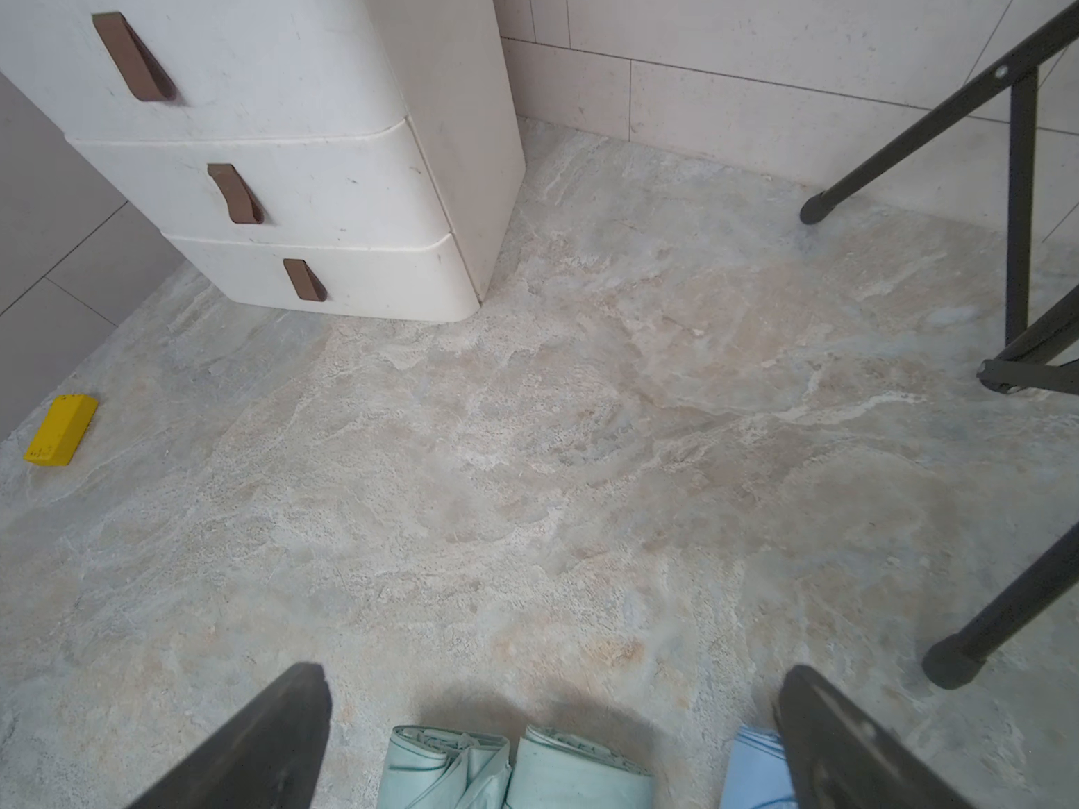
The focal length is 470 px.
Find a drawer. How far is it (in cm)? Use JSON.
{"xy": [342, 191], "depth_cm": 30.8}
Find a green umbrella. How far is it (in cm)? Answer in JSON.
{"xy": [449, 769], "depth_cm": 22.8}
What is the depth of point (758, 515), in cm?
29.4
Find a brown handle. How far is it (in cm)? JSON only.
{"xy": [144, 75], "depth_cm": 25.9}
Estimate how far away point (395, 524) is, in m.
0.337
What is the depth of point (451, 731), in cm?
27.2
